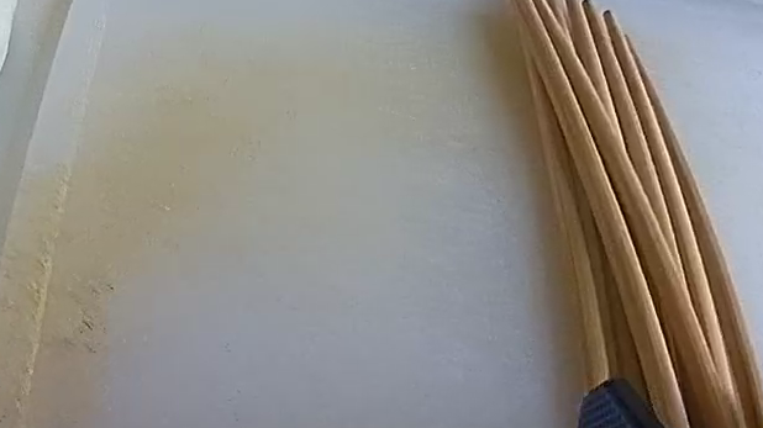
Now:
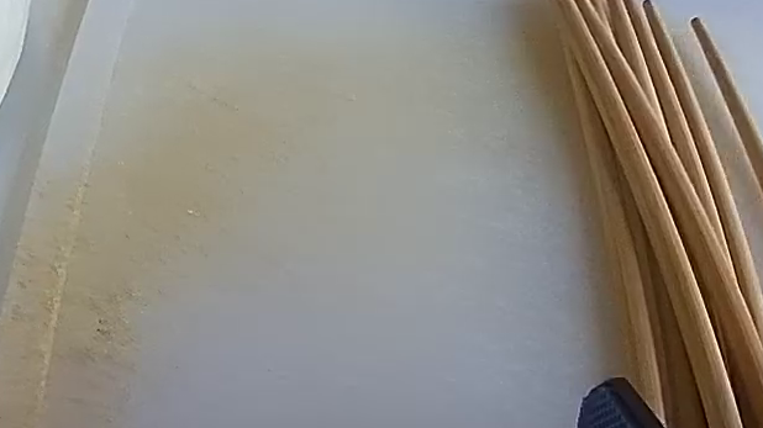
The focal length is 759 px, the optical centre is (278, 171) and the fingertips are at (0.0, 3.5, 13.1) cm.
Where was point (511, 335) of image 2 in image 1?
[469, 329]
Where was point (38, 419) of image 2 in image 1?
[26, 404]
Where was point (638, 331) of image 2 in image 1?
[590, 326]
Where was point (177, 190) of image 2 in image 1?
[154, 188]
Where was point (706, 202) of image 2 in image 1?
[658, 207]
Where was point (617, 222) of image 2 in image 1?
[572, 222]
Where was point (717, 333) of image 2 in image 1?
[665, 332]
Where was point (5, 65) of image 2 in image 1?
out of view
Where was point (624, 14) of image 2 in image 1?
[584, 24]
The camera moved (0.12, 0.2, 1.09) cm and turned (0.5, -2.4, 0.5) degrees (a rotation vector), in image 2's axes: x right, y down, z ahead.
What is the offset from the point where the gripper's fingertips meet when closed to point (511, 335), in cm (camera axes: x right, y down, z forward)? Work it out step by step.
Same point in image 1: (469, 329)
Lens distortion: small
Corrected for the turn = (469, 329) rotated by (-0.5, 2.4, -0.5) degrees = (505, 336)
Shift in x = 505 - 511 = -6 px, too small to triangulate
Depth ≈ 15.7 cm
Right of the camera ≈ 5.1 cm
Down from the camera ≈ 3.6 cm
Offset = (right, down, depth) - fingertips = (5.1, 3.6, 15.7) - (0.0, 3.5, 13.1) = (5.1, 0.1, 2.6) cm
Would closing now pinch that exact spot? no
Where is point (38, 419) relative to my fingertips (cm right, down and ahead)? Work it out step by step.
Same point in image 1: (26, 404)
Lens distortion: significant, but it mostly cancels in the depth
Corrected for the turn = (26, 404) rotated by (-0.5, 2.4, -0.5) degrees = (62, 410)
Shift in x = 62 - 38 = 24 px
Pixels from centre = 62 - 278 = -216 px
Depth = (focal length * move right - pixels from centre * move ahead) / shift = (759 * 0.12 - (-216) * 1.09) / 24 = (91.08 - (-235.44)) / 24 = 326.52 / 24 = 13.6 cm
Right of the camera ≈ -4.6 cm
Down from the camera ≈ 4.8 cm
Offset = (right, down, depth) - fingertips = (-4.6, 4.8, 13.6) - (0.0, 3.5, 13.1) = (-4.6, 1.3, 0.5) cm
Would closing now pinch that exact spot? maybe
